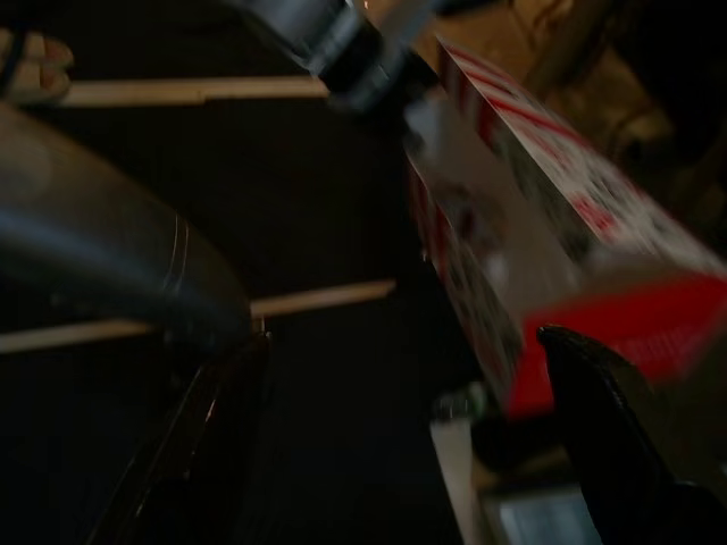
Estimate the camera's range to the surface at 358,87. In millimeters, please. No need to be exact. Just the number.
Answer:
309
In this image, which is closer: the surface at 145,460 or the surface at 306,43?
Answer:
surface at 145,460
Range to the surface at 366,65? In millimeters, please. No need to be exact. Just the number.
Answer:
300
